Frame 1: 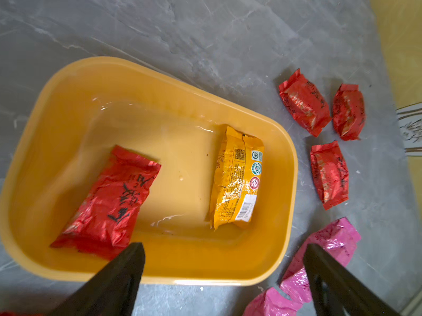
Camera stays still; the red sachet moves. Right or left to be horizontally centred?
Right.
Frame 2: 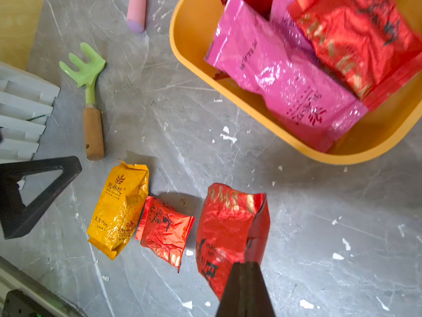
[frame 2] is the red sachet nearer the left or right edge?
Right.
